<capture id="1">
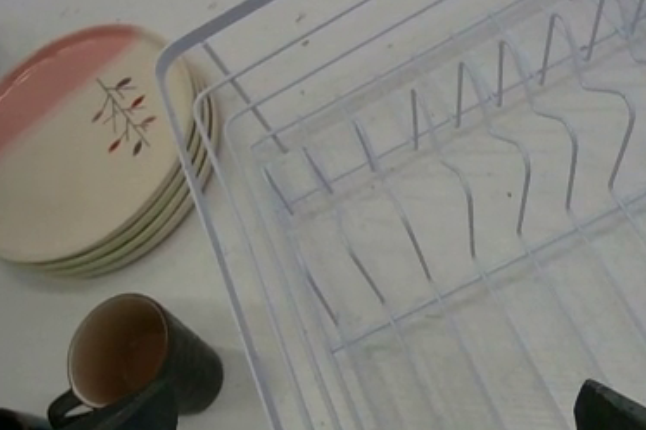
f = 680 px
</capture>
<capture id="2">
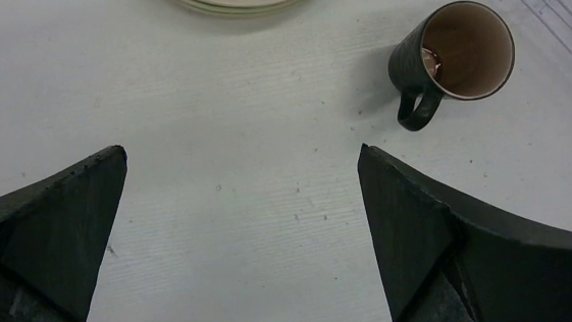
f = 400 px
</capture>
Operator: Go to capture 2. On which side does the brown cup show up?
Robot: Right.
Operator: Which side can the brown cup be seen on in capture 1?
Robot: Left.
